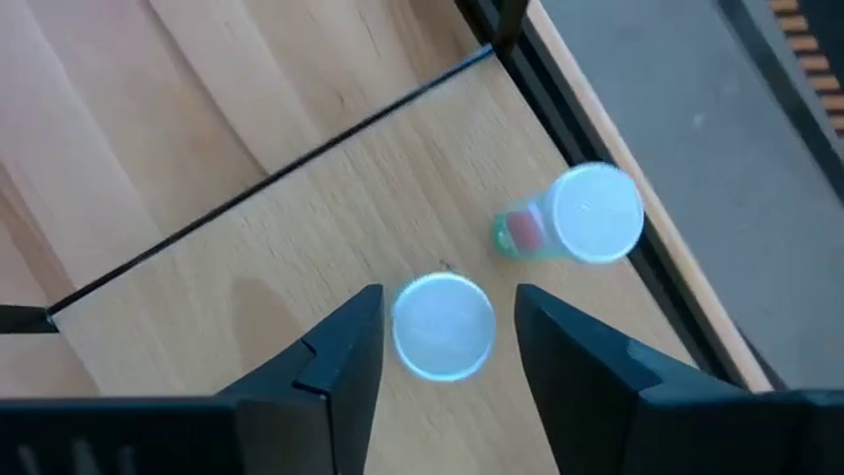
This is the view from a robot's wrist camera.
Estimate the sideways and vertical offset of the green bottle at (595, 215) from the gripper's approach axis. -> 0.036m to the right and 0.021m up
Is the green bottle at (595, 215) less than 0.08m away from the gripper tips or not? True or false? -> True
